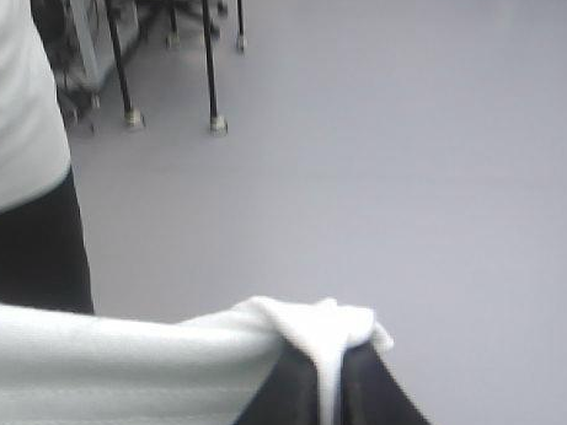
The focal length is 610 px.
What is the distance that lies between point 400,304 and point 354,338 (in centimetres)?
164.5

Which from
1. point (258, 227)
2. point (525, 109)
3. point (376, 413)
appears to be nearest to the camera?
point (376, 413)

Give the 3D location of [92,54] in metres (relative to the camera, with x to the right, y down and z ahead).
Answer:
(-0.775, -0.645, 2.545)

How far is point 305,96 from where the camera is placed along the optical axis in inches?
108.03

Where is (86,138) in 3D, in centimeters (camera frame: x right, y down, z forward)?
(-76.4, -29.0, 242.6)

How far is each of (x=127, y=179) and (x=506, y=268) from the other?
131.7 centimetres

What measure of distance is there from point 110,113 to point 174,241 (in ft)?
3.035

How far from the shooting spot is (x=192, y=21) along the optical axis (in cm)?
337.6

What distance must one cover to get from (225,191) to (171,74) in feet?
3.284

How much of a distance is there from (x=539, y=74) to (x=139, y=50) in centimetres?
198.9

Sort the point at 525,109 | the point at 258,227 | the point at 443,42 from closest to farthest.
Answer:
1. the point at 258,227
2. the point at 525,109
3. the point at 443,42

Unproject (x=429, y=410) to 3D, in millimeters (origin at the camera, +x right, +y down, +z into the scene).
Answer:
(347, 471, 1427)

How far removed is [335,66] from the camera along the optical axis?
3008mm

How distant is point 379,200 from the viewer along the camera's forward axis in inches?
83.01

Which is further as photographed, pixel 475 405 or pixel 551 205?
pixel 551 205

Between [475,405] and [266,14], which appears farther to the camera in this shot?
[266,14]

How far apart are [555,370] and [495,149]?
1102mm

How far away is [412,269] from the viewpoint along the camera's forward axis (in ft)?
5.991

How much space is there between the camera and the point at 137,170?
2.244 metres

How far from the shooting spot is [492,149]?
2.397 m

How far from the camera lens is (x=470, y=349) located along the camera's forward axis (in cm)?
157.9

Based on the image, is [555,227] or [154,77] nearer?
[555,227]

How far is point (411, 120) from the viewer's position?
2585 millimetres
